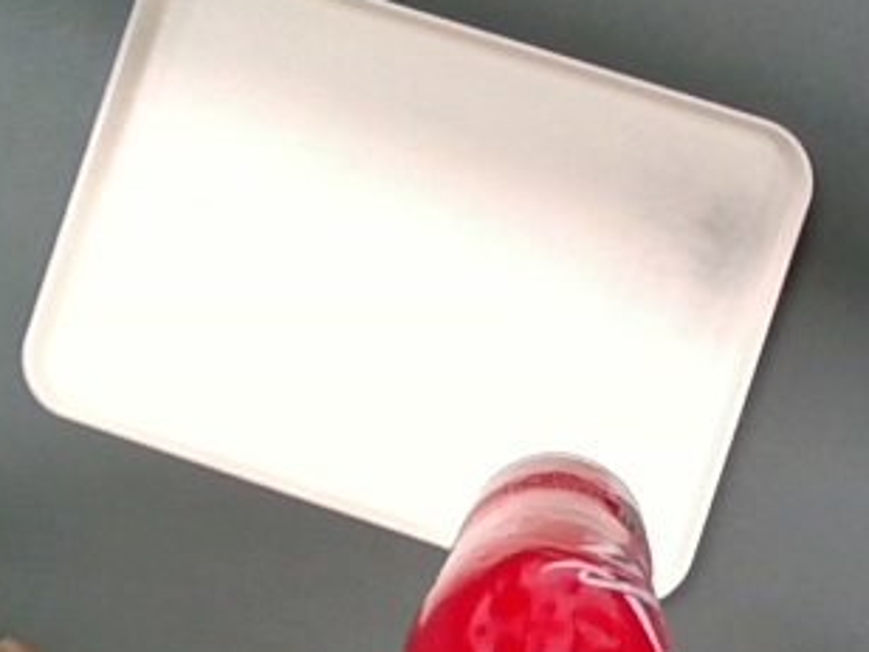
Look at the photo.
What is the distance between the camera and the cream-white rectangular tray (metres)? Reply in plain English. Approximately 0.593m.
Find the real distance, not the image one, between the coke bottle at x=537, y=625 and the cream-white rectangular tray at x=387, y=252. Answer in metres. Reply in plain English. The distance is about 0.449m.
Give me the width of the cream-white rectangular tray, please. Answer in metres. Reply in plain English. I'd put it at 0.269m.
How long is the cream-white rectangular tray in reality (metres)? Reply in plain English. That's around 0.385m.
Let me know the depth of the coke bottle. Answer in metres. Reply in plain English. About 0.166m from the camera.
